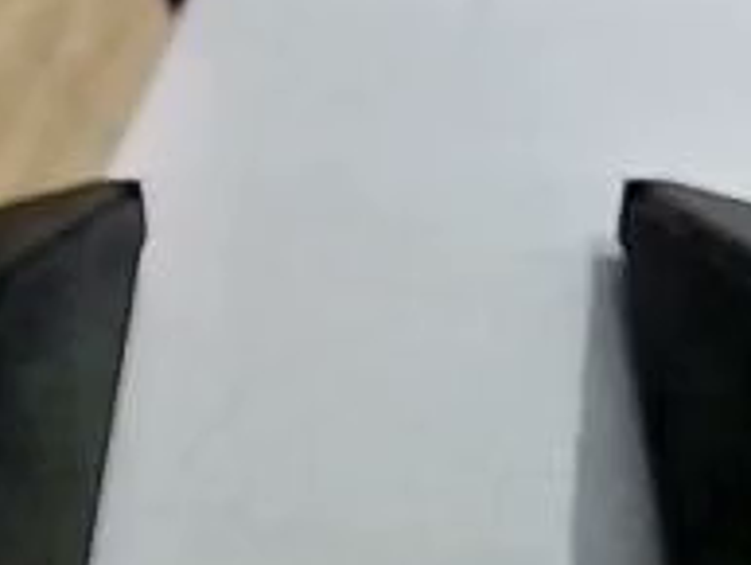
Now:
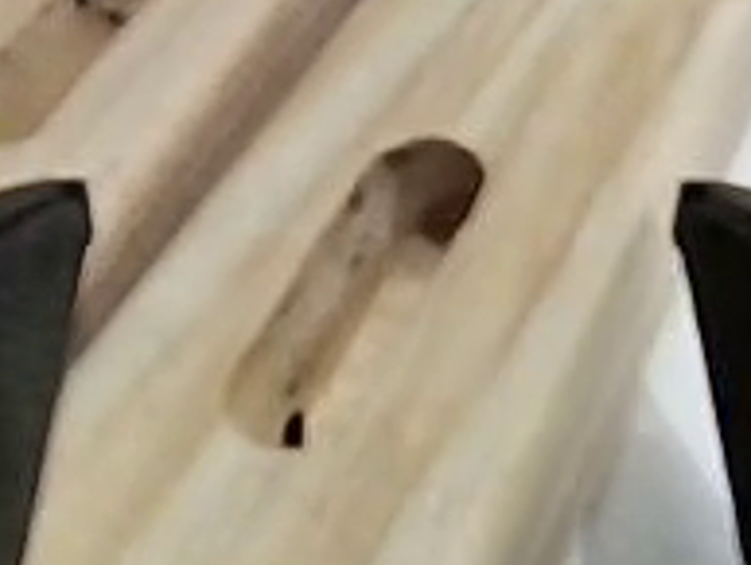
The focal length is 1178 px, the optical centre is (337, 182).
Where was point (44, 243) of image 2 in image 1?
on the gripper
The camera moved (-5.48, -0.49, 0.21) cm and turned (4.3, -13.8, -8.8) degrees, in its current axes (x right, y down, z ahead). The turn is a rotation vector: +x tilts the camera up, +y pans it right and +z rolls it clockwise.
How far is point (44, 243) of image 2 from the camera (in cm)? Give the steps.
Same point in image 1: it moves with the camera, so can't triangulate
Estimated depth ~ 9.1 cm
